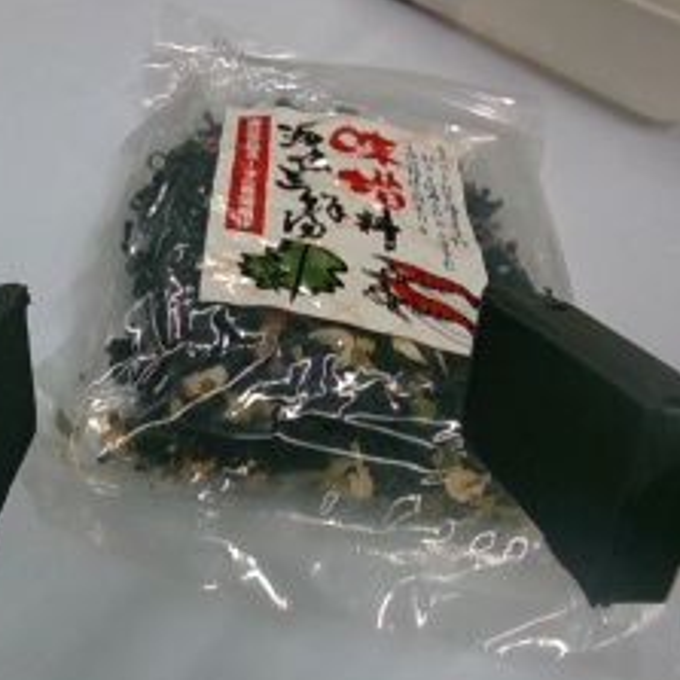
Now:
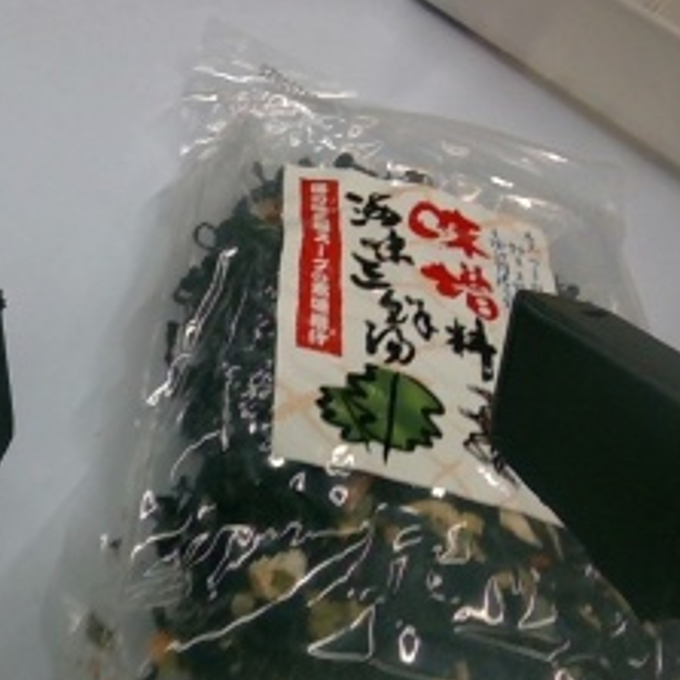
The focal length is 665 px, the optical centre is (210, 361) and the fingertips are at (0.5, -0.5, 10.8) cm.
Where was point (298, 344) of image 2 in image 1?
[226, 227]
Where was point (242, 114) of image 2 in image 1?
[191, 73]
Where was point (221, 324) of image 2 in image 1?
[163, 218]
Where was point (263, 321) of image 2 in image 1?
[198, 213]
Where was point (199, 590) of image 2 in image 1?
[144, 398]
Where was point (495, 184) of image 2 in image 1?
[417, 114]
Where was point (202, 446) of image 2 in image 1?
[147, 300]
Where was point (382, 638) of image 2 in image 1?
[287, 423]
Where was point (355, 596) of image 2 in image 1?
[264, 395]
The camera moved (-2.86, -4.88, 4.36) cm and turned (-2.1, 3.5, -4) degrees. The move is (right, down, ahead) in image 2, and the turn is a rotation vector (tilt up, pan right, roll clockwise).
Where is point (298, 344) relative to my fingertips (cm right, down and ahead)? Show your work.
Match in image 1: (226, 227)
Lens distortion: small
Corrected for the turn = (226, 227) rotated by (2.1, -3.5, 4) degrees = (196, 201)
Shift in y = 201 - 344 = -143 px
Pixels from centre = 201 - 361 = -160 px
Depth = (focal length * move down - pixels from centre * move ahead) / shift = (665 * (-4.88) - (-160) * 4.36) / (-143) = (-3245.2 - (-697.6)) / (-143) = -2547.6 / (-143) = 17.8 cm
Right of the camera = (x - centre x) * depth / focal length = (298 - 210) * 17.8 / 665 = 2.4 cm
Down from the camera = (y - centre y) * depth / focal length = (344 - 361) * 17.8 / 665 = -0.5 cm
From the fingertips = (right, down, depth) - fingertips = (2.4, -0.5, 17.8) - (0.5, -0.5, 10.8) = (1.9, 0.0, 7.0) cm
Between the fingers? no
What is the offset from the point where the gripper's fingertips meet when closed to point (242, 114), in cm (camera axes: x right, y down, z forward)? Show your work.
Match in image 1: (191, 73)
Lens distortion: small
Corrected for the turn = (191, 73) rotated by (2.1, -3.5, 4) degrees = (171, 41)
Shift in y = 41 - 114 = -73 px
Pixels from centre = 41 - 361 = -320 px
Depth = (focal length * move down - pixels from centre * move ahead) / shift = (665 * (-4.88) - (-320) * 4.36) / (-73) = (-3245.2 - (-1395.2)) / (-73) = -1850 / (-73) = 25.3 cm
Right of the camera = (x - centre x) * depth / focal length = (242 - 210) * 25.3 / 665 = 1.2 cm
Down from the camera = (y - centre y) * depth / focal length = (114 - 361) * 25.3 / 665 = -9.4 cm
From the fingertips = (right, down, depth) - fingertips = (1.2, -9.4, 25.3) - (0.5, -0.5, 10.8) = (0.7, -8.9, 14.5) cm
Between the fingers? no
